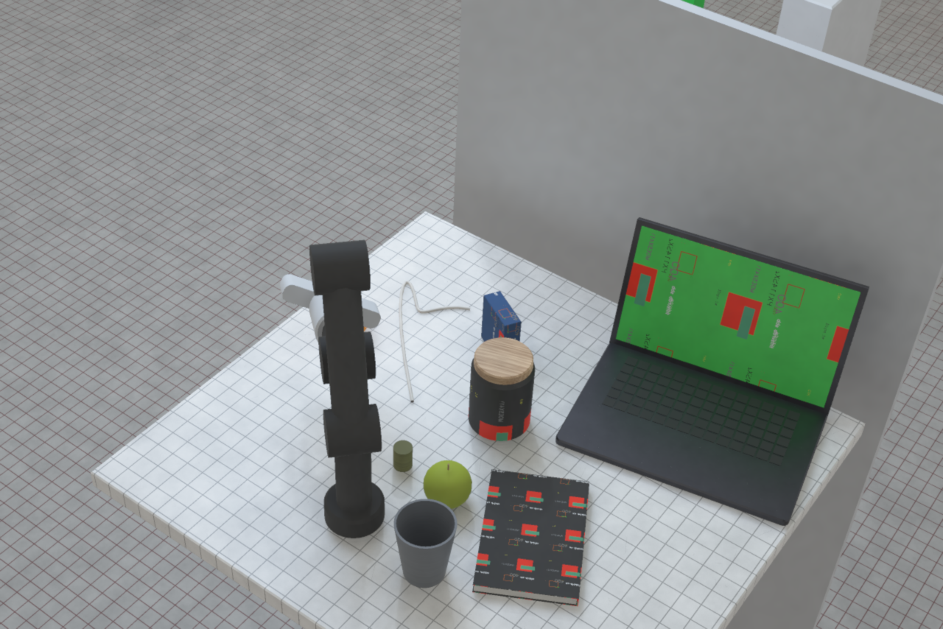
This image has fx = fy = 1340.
- checking depth order, the cup at [424, 531] or the laptop at [717, 370] nearer the camera?
- The cup.
- What distance is the cylinder at [402, 456] from the camera at (feet)?
- 6.0 feet.
- Is the camera more than 10 feet away from pixel [452, 356]?
- Nope.
- Is it pixel [793, 540] or pixel [122, 161] that's farther from the camera?
- Pixel [122, 161].
- Quick one: pixel [650, 287] or pixel [55, 437], which is farther out from the camera?
- Pixel [55, 437].
- Say the depth of pixel [582, 281]. I need it in feet.
- 7.5 feet.
- I want to know how far pixel [663, 378] is from the camera. I need it in feet.
- 6.5 feet.
- how far away is the laptop at [717, 370] from the cup at [424, 531]
I need it in feet.
- 1.8 feet.
